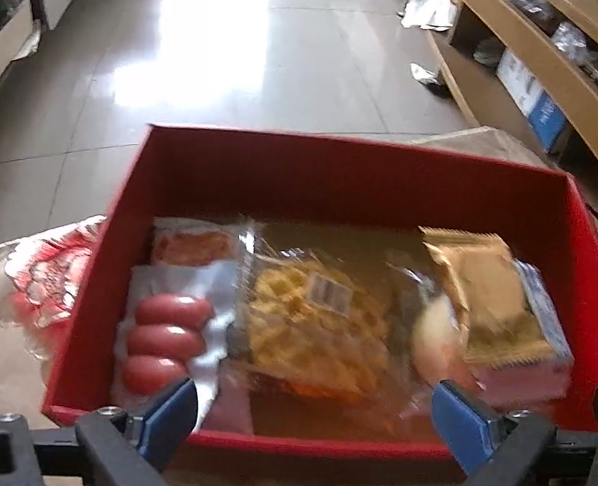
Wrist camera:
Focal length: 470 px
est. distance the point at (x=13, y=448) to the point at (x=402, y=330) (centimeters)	19.7
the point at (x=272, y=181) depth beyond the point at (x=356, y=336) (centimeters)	5.8
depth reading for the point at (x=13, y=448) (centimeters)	7.2
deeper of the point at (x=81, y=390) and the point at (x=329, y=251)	point at (x=329, y=251)
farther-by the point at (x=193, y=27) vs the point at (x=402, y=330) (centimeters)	80.2
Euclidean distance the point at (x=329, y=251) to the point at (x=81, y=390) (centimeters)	16.7
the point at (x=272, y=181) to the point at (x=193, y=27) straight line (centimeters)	93.6
